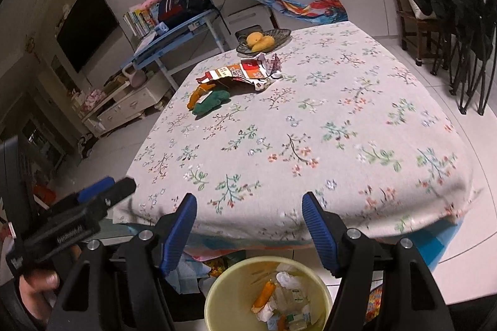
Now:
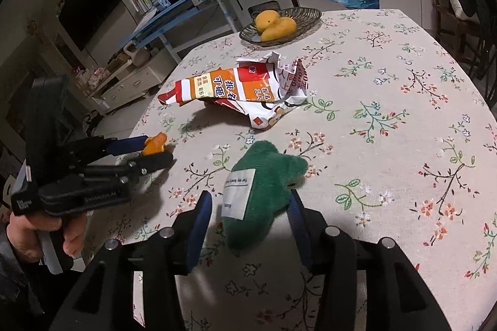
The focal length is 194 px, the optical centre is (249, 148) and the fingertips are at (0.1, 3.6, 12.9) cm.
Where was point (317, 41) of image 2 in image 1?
[288, 49]
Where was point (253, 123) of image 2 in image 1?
[256, 86]
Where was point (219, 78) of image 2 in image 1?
[233, 68]
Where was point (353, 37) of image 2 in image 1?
[311, 43]
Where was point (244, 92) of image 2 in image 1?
[247, 74]
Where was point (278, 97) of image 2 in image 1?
[266, 75]
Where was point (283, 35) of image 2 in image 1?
[266, 47]
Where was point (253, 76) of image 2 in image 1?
[251, 67]
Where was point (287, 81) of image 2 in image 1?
[270, 64]
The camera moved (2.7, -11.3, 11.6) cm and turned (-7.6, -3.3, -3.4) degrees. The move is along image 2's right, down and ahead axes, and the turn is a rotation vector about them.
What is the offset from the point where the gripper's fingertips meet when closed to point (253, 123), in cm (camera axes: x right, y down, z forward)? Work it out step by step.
In image 1: (256, 86)
Lens distortion: too large to triangulate
Estimated depth ≈ 16.0 cm
Right of the camera = (x - centre x) · depth / focal length = (253 - 249) · 16.0 / 194 = 0.3 cm
Down from the camera = (y - centre y) · depth / focal length = (123 - 148) · 16.0 / 194 = -2.1 cm
From the fingertips = (right, down, depth) - fingertips = (0.3, -2.1, 16.0) - (0.1, 3.6, 12.9) = (0.2, -5.7, 3.1) cm
If I closed now, would that point be between the fingertips? no
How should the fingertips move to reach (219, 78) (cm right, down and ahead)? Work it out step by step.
In image 1: (233, 68)
Lens distortion: too large to triangulate
Estimated depth ≈ 17.4 cm
Right of the camera ≈ -2.9 cm
Down from the camera ≈ -6.7 cm
From the fingertips = (right, down, depth) - fingertips = (-2.9, -6.7, 17.4) - (0.1, 3.6, 12.9) = (-3.0, -10.3, 4.5) cm
If I closed now, would that point be between the fingertips? no
